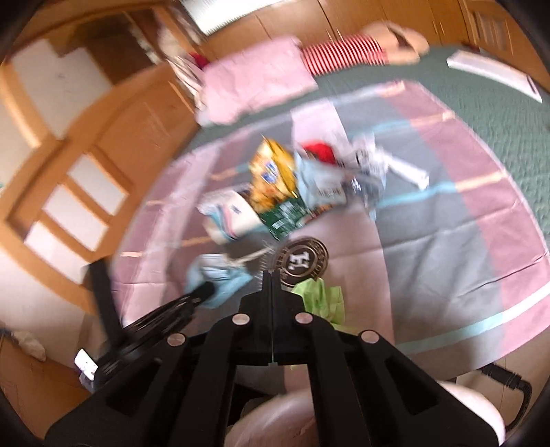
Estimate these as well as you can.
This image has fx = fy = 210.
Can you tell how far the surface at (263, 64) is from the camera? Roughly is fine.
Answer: Roughly 76 centimeters from the viewpoint.
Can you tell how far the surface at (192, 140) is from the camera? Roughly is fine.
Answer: Roughly 95 centimeters from the viewpoint.
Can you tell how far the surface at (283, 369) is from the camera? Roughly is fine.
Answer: Roughly 22 centimeters from the viewpoint.
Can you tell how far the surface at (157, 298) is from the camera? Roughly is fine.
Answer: Roughly 38 centimeters from the viewpoint.
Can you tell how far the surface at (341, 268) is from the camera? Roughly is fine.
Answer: Roughly 26 centimeters from the viewpoint.
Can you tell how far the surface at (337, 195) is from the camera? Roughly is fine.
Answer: Roughly 25 centimeters from the viewpoint.
